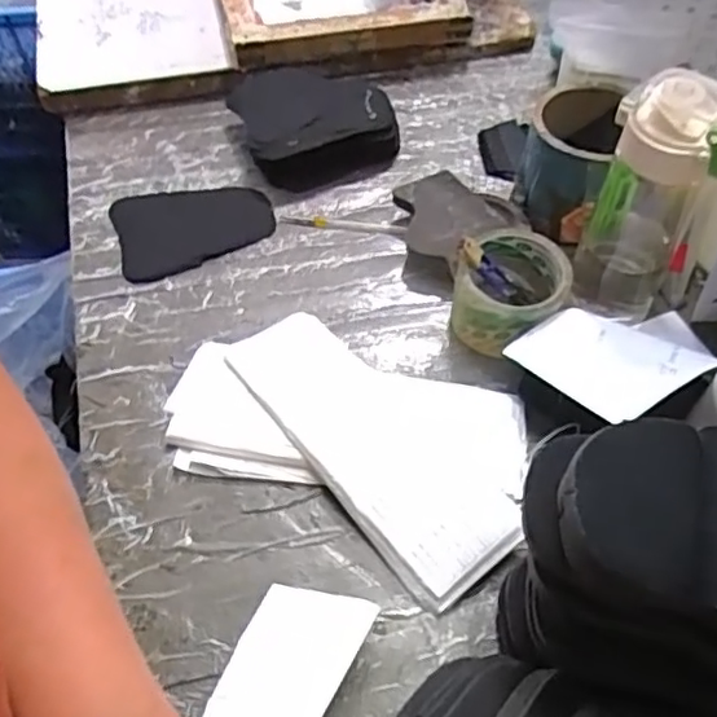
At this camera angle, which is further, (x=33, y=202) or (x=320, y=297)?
(x=33, y=202)

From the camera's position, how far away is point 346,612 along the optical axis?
482 millimetres

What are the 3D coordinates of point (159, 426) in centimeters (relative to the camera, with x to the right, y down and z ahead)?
(-15.6, 5.3, 58.5)

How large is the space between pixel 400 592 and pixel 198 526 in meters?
0.153

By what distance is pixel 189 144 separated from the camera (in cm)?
77.2

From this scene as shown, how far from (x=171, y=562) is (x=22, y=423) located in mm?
195

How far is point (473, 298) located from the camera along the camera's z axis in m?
0.592

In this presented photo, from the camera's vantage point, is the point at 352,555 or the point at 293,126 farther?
the point at 293,126

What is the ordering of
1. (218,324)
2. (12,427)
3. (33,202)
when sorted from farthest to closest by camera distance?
(33,202), (218,324), (12,427)

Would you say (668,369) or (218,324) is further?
(218,324)

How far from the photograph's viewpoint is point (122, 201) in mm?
716

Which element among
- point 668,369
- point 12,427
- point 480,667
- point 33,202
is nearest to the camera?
point 12,427

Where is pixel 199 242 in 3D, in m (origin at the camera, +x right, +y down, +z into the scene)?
(-0.148, -0.108, 0.695)

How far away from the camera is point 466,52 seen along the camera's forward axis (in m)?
0.851

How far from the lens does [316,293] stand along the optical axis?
66.9 centimetres

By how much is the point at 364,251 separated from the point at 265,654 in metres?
0.366

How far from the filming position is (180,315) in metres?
0.649

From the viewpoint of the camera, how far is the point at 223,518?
543mm

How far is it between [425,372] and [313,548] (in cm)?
17.1

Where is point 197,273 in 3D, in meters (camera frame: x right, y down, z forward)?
(-0.146, -0.077, 0.671)

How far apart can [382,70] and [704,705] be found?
689mm

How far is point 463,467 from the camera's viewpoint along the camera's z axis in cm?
54.5

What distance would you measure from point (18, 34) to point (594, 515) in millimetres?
1264
